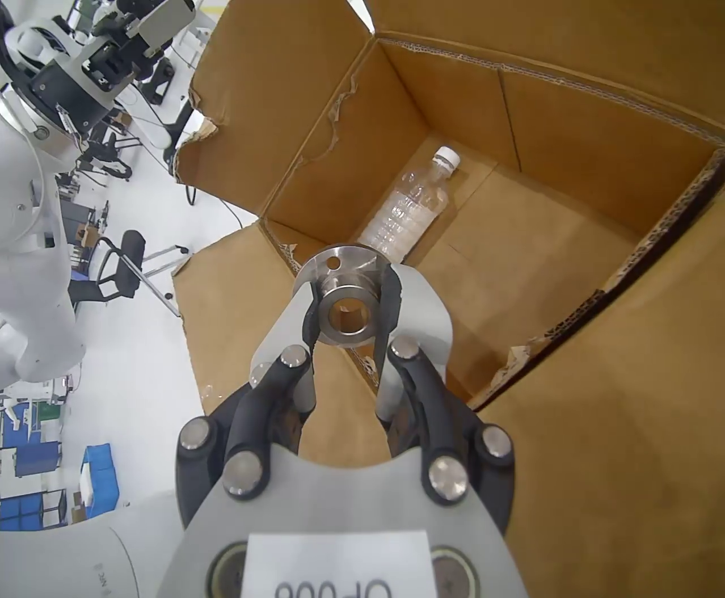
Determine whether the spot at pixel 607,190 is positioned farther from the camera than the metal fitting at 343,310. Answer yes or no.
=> Yes
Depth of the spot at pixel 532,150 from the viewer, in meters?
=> Estimated at 0.243 meters.
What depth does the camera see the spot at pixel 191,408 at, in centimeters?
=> Roughly 182.6 centimeters from the viewpoint.
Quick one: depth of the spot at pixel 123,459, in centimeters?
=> 228.4 centimeters or so.
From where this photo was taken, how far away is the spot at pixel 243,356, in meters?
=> Roughly 0.231 meters.
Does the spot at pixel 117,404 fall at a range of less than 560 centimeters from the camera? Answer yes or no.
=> Yes
